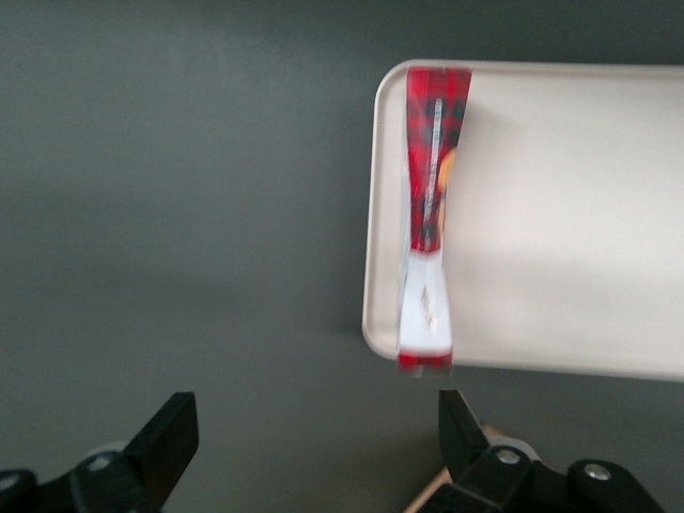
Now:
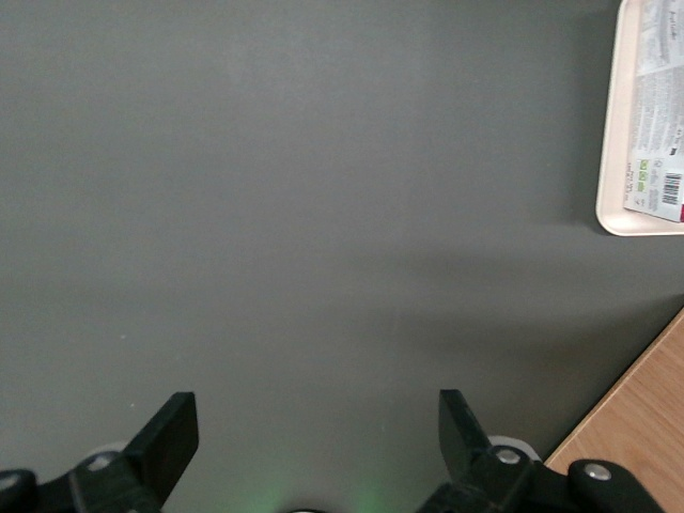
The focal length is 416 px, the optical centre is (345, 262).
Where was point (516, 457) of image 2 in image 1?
on the gripper
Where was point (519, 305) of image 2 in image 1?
[286, 418]
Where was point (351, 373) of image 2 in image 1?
hidden
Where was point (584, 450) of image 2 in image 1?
out of view
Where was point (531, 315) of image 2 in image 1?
[300, 432]
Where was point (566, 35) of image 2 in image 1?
[323, 119]
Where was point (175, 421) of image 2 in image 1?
on the gripper
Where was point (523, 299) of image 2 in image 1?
[289, 413]
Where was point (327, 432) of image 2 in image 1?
out of view
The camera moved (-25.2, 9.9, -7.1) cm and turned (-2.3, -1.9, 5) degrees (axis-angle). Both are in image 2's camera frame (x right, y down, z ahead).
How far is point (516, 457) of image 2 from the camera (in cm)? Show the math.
Match in image 1: it moves with the camera, so can't triangulate
Estimated depth: about 10.2 cm
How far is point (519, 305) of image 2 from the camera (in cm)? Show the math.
Match in image 1: (286, 418)
Lens distortion: small
With the camera's turn undone = (286, 418) rotated by (2.3, 1.9, -5) degrees = (314, 403)
Disparity in x = 314 - 519 = -205 px
Pixels from centre = 314 - 345 = -31 px
Depth = (focal length * move right - pixels from centre * move ahead) / disparity = (416 * (-25.2) - (-31) * (-7.1)) / (-205) = (-10483.2 - 220.1) / (-205) = -10703.3 / (-205) = 52.2 cm
